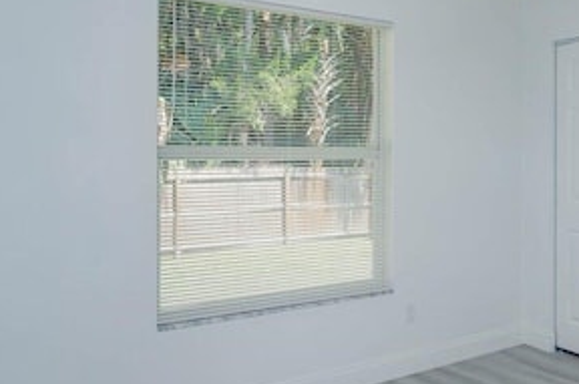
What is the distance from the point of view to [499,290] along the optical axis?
4342 millimetres

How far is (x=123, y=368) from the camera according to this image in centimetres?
321

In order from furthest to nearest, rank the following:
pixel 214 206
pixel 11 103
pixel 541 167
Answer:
1. pixel 541 167
2. pixel 214 206
3. pixel 11 103

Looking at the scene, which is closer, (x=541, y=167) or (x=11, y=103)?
(x=11, y=103)

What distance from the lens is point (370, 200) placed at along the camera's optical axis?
3956 millimetres

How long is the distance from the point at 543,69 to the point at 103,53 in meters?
2.77

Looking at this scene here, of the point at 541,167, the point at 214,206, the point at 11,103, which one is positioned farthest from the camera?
the point at 541,167

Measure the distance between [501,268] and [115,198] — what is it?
2595 mm

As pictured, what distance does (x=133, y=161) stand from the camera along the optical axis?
10.5 ft

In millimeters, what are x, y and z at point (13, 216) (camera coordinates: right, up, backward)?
(-1117, -96, -2976)

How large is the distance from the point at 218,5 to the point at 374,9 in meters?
0.93

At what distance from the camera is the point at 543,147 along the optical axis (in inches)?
166

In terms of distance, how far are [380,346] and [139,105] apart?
6.38ft

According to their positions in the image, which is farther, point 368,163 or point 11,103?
point 368,163

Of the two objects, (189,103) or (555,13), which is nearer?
(189,103)

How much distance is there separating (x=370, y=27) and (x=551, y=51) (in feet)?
4.26

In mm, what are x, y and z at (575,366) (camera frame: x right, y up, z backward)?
(1822, -1119, -3889)

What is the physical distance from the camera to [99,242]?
124 inches

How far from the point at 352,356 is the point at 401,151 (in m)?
1.25

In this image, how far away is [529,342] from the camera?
14.3ft

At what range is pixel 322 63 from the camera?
3.76 metres

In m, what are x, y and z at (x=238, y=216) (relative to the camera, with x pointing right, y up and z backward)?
(-0.25, -0.12, -3.55)

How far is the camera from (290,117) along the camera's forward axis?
3.66 meters
